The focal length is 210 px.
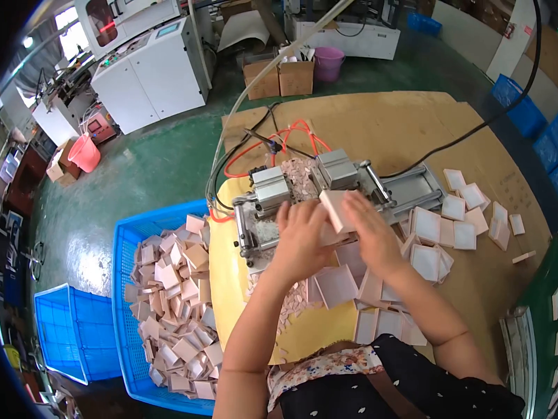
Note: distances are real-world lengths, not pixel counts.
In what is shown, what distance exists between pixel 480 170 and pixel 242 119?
92.9 centimetres

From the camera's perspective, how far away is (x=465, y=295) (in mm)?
370

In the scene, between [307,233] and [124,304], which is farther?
[124,304]

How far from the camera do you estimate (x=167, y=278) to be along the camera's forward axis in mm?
724

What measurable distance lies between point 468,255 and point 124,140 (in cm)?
269.8

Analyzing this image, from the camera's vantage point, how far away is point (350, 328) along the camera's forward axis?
0.401m

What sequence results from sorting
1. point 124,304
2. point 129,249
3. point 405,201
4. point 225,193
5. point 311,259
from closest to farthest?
1. point 311,259
2. point 405,201
3. point 225,193
4. point 124,304
5. point 129,249

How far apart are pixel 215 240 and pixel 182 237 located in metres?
0.231

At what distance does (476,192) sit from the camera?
0.465 metres

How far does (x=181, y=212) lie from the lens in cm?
82.7

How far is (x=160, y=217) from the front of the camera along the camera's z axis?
823 mm

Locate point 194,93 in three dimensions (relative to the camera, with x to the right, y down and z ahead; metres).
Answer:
(-0.756, -0.993, 1.553)

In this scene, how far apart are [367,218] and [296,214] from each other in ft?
0.385

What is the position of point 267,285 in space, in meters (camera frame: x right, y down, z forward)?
(-0.019, 0.112, 0.303)

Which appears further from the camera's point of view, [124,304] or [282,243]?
[124,304]

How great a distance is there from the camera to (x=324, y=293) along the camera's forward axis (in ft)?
1.455

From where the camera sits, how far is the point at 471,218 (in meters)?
0.435

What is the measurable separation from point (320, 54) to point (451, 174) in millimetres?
1727

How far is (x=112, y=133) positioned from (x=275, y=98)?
6.353ft

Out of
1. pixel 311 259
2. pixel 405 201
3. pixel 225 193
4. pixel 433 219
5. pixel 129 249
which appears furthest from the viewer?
pixel 129 249

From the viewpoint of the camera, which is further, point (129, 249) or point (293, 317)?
point (129, 249)

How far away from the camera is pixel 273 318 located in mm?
313

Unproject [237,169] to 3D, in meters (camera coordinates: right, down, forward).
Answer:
(-0.124, -0.118, 0.623)
